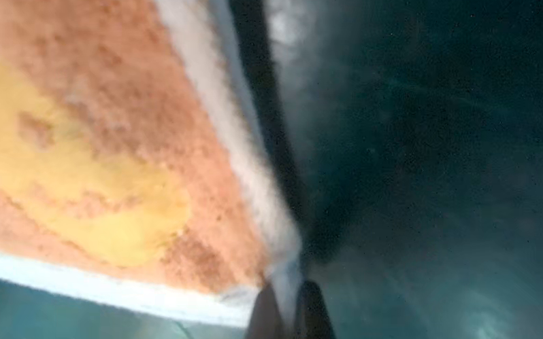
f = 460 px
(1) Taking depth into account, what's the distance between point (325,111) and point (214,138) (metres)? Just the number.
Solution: 0.018
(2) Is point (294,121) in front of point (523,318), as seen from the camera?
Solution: yes
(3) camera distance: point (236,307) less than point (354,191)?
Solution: no
